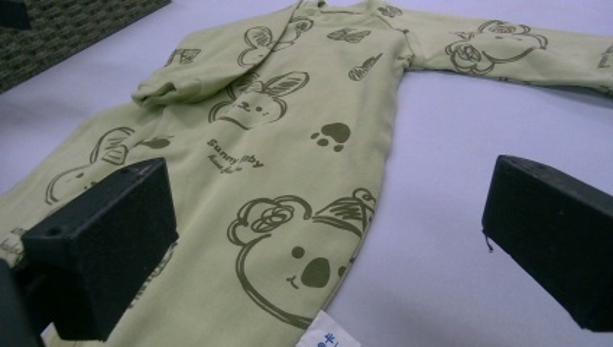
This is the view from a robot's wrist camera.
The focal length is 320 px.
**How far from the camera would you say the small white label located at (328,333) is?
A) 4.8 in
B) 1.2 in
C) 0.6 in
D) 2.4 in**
A) 4.8 in

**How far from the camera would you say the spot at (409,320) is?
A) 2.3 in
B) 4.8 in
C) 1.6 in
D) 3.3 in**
B) 4.8 in

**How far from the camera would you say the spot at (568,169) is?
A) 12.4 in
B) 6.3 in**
B) 6.3 in

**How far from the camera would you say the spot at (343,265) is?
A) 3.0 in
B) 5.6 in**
B) 5.6 in

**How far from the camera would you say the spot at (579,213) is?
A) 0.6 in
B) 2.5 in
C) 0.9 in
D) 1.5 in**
B) 2.5 in

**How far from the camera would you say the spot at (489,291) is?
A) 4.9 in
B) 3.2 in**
A) 4.9 in

